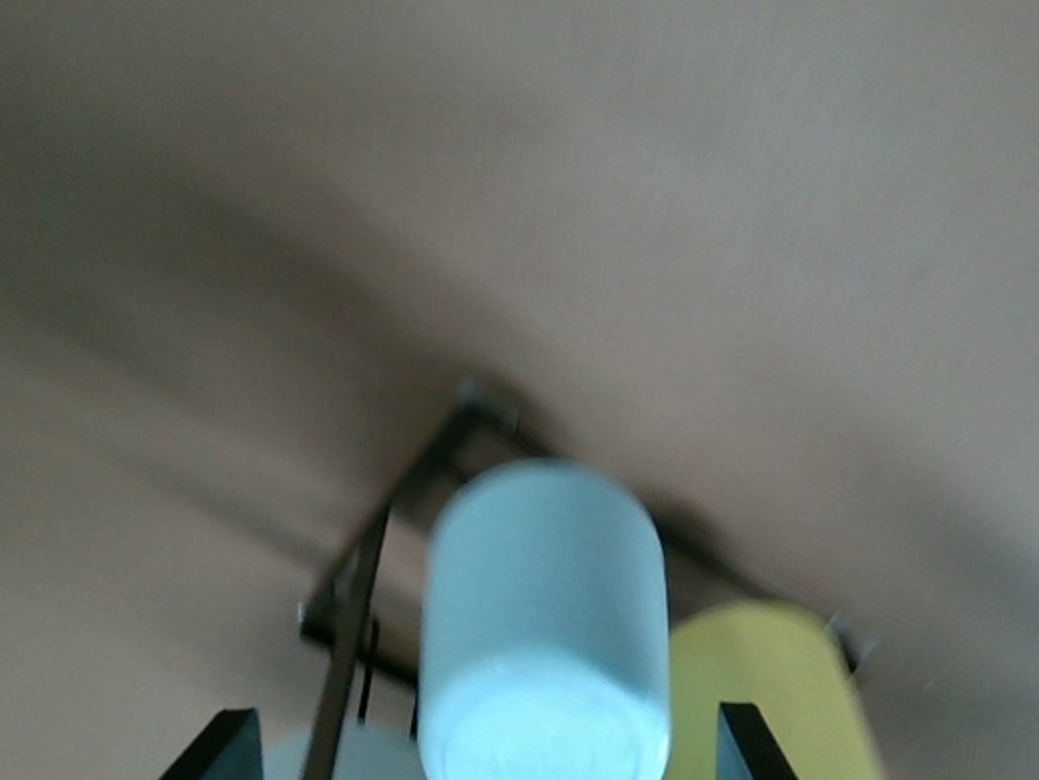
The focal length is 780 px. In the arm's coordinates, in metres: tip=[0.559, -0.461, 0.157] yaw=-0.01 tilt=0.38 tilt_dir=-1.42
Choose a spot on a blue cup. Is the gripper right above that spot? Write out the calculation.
Blue cup: pixel (548, 660)
Spot straight below the gripper: (492, 679)
Offset right in the image: about 0.013 m
Offset up in the image: about 0.006 m
Image right, in the arm's axes = (cos(yaw), sin(yaw)) = (cos(-0.01), sin(-0.01)) = (1.000, -0.010)
Image up, in the arm's axes = (-sin(yaw), cos(yaw)) = (0.010, 1.000)
Move = offset right * image right + offset up * image up = 0.013 * (1.000, -0.010) + 0.006 * (0.010, 1.000) = (0.013, 0.006) m
New position = tip + move = (0.559, -0.461) + (0.013, 0.006) = (0.572, -0.455) m
Distance to move = sqrt(0.013^2 + 0.006^2) = 0.014 m
Lined up (within 0.02 m)? 0.014 < 0.02, so yes
